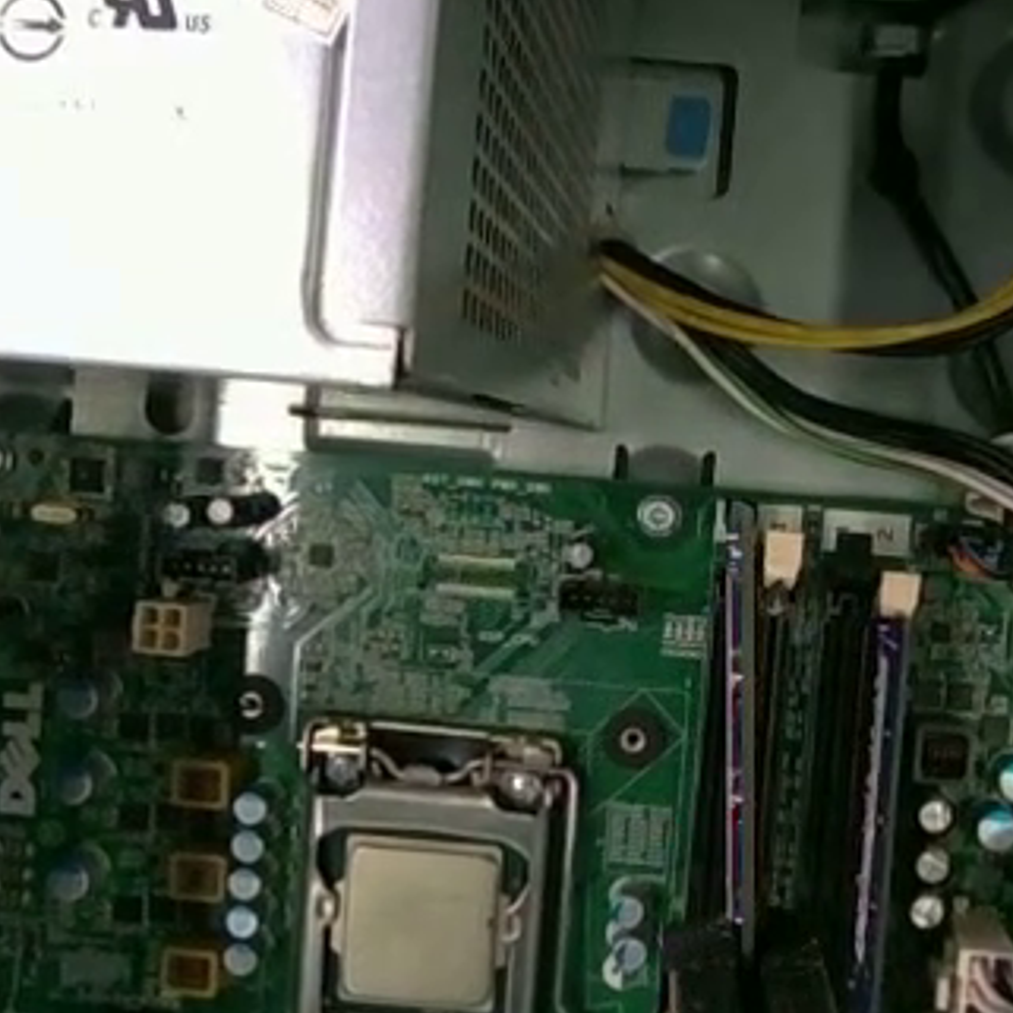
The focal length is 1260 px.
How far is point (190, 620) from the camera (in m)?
0.235
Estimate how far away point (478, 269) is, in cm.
12.4
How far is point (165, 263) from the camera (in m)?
0.099
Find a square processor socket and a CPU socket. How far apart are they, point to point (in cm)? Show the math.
Square processor socket: pixel (418, 904), depth ≈ 23.7 cm
CPU socket: pixel (440, 825), depth ≈ 23.7 cm
Gap in the image plane ≈ 1.6 cm
Depth gap = 23.7 - 23.7 = 0.0 cm
Straight-line distance = sqrt(gap in the image plane^2 + depth gap^2) = sqrt(1.6^2 + 0.0^2) = 1.6 cm
